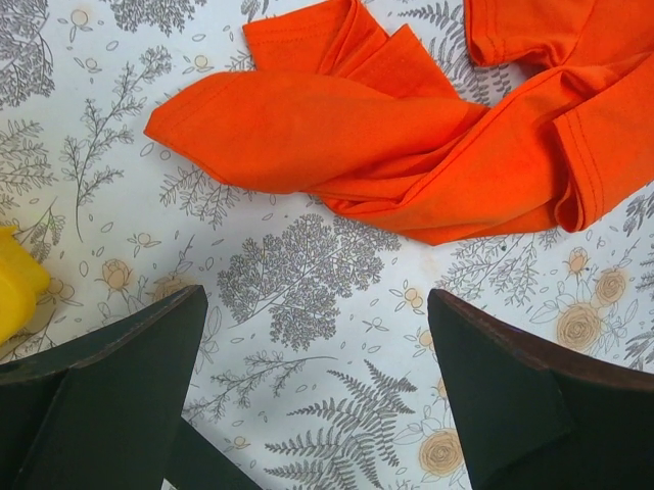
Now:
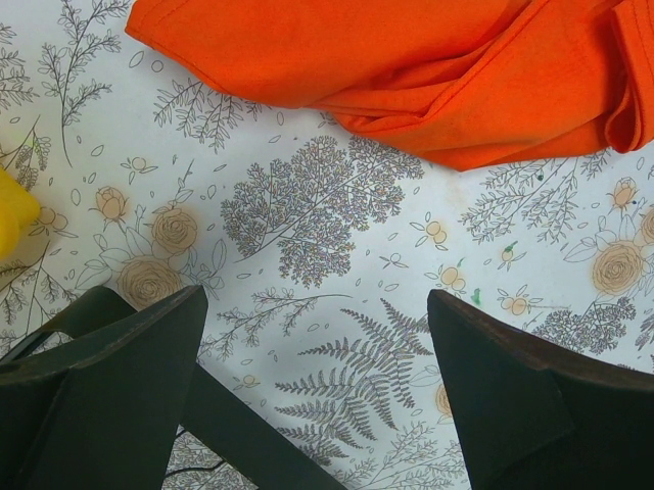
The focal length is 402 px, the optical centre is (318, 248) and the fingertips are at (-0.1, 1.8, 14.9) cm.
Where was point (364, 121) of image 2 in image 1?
[347, 205]
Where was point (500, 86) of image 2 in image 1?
[463, 179]
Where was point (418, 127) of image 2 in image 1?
[395, 211]
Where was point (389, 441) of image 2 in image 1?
out of view
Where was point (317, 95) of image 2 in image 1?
[306, 183]
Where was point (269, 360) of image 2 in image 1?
[259, 421]
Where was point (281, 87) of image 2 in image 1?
[275, 177]
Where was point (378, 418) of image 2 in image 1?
[364, 477]
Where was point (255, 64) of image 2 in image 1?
[254, 161]
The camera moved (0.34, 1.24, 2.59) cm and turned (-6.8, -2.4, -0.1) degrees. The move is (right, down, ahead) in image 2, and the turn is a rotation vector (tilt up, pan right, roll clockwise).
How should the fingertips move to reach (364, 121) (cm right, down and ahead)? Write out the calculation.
Match in image 1: (347, 205)
Lens distortion: small
With the camera's turn undone = (347, 205) rotated by (6.8, 2.4, 0.1) degrees = (365, 156)
Disparity in y = 156 - 121 = 35 px
Pixels from centre = 156 - 248 = -92 px
Depth = (focal length * move down - pixels from centre * move ahead) / disparity = (402 * 1.24 - (-92) * 2.59) / 35 = (498.48 - (-238.28)) / 35 = 736.76 / 35 = 21.1 cm
Right of the camera = (x - centre x) * depth / focal length = (364 - 318) * 21.1 / 402 = 2.4 cm
Down from the camera = (y - centre y) * depth / focal length = (121 - 248) * 21.1 / 402 = -6.7 cm
From the fingertips = (right, down, depth) - fingertips = (2.4, -6.7, 21.1) - (-0.1, 1.8, 14.9) = (2.5, -8.5, 6.2) cm
Is that point where the fingertips would close? no
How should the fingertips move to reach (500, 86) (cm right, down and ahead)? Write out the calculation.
Match in image 1: (463, 179)
Lens distortion: small
With the camera's turn undone = (463, 179) rotated by (6.8, 2.4, 0.1) degrees = (487, 127)
Disparity in y = 127 - 86 = 41 px
Pixels from centre = 127 - 248 = -121 px
Depth = (focal length * move down - pixels from centre * move ahead) / disparity = (402 * 1.24 - (-121) * 2.59) / 41 = (498.48 - (-313.39)) / 41 = 811.87 / 41 = 19.8 cm
Right of the camera = (x - centre x) * depth / focal length = (500 - 318) * 19.8 / 402 = 9.0 cm
Down from the camera = (y - centre y) * depth / focal length = (86 - 248) * 19.8 / 402 = -8.0 cm
From the fingertips = (right, down, depth) - fingertips = (9.0, -8.0, 19.8) - (-0.1, 1.8, 14.9) = (9.1, -9.8, 4.9) cm
Is that point where the fingertips would close? no
